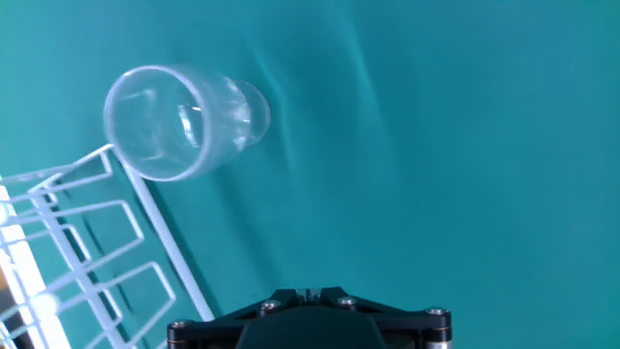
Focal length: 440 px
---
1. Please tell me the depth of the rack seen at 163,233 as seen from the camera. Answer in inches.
18.5 in.
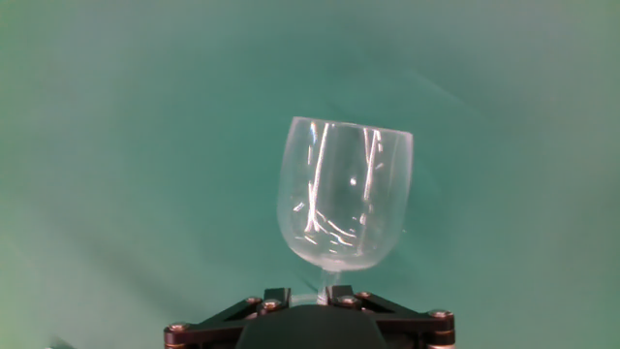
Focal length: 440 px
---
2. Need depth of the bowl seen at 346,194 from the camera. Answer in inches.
12.9 in.
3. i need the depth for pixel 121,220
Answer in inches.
14.0 in.
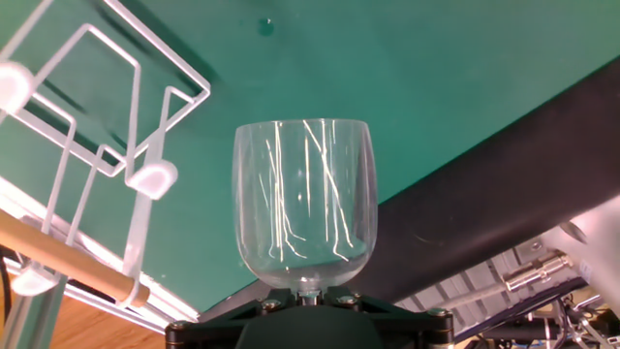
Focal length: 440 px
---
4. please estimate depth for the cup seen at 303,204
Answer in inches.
5.9 in.
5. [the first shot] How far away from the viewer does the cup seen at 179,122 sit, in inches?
17.4 in.
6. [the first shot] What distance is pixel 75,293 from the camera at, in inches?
20.4 in.
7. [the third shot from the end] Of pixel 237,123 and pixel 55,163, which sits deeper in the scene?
Pixel 55,163.
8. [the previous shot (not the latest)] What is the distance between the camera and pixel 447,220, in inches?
12.9 in.
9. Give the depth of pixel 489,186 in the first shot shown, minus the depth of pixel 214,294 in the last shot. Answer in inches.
-7.3 in.
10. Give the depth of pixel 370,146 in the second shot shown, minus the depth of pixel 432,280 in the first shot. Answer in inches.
-3.4 in.
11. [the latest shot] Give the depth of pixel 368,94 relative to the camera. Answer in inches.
16.5 in.
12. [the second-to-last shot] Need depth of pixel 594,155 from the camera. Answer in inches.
12.3 in.
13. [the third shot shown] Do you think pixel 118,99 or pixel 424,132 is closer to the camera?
Pixel 118,99.
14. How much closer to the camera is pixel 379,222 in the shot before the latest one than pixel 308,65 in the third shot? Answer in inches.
2.4 in.
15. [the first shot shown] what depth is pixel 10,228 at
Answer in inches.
20.5 in.
